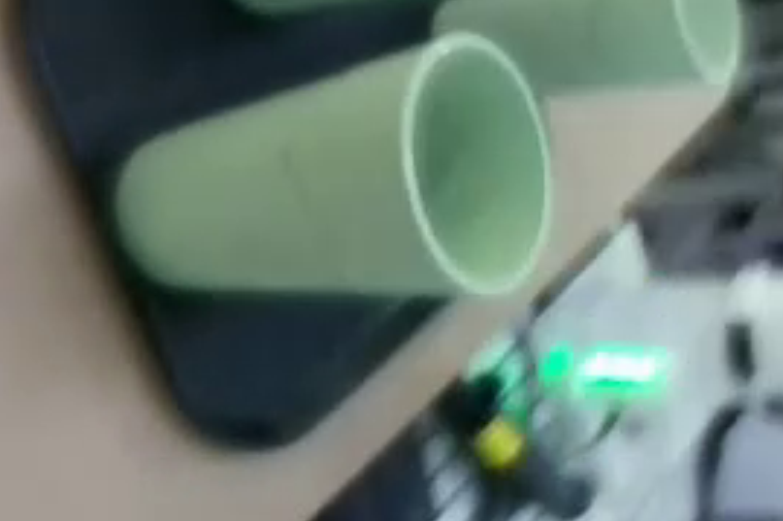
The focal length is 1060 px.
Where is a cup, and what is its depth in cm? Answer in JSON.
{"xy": [394, 179], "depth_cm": 32.2}
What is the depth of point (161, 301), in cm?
43.4
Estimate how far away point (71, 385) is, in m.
0.405
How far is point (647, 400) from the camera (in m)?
0.935
